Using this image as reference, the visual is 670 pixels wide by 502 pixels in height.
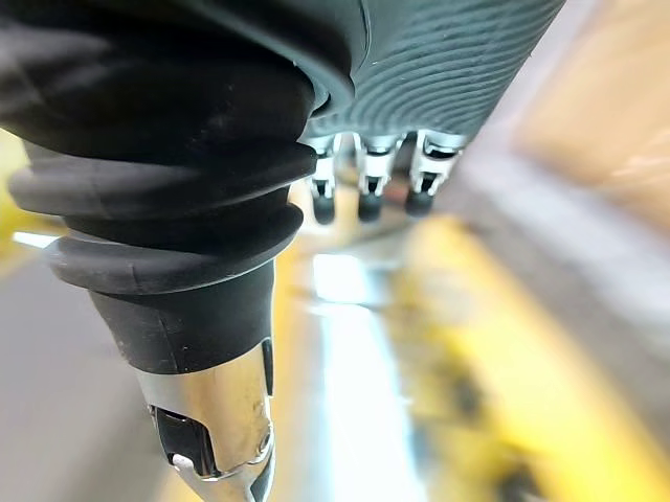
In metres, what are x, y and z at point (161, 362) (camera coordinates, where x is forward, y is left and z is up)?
(0.074, 0.039, -0.024)

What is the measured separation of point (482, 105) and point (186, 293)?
9.1 cm

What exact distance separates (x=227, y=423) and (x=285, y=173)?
7.1 cm

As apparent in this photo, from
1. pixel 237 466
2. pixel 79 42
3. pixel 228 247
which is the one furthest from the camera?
pixel 237 466

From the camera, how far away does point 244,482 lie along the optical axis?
102mm

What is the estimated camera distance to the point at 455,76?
0.247ft

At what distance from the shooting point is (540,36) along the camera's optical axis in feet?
0.244

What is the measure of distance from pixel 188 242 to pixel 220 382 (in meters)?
0.041

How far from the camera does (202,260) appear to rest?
0.197ft

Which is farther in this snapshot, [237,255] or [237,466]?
[237,466]

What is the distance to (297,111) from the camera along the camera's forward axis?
6.2cm

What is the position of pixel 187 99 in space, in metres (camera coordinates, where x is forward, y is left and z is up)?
(0.046, 0.020, 0.024)

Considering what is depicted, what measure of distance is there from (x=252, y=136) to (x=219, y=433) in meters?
0.080

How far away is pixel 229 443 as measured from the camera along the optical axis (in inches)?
3.66

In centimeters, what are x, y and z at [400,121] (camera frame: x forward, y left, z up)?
(9.0, -2.1, 4.0)

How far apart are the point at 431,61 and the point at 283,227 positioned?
4.9cm

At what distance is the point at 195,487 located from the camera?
0.102m

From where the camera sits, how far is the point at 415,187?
0.167 meters

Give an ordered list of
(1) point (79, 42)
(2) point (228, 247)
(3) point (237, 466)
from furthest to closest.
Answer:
(3) point (237, 466) → (2) point (228, 247) → (1) point (79, 42)

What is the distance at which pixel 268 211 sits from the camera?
0.068 metres

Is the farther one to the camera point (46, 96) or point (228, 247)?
point (228, 247)

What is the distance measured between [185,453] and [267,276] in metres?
0.062
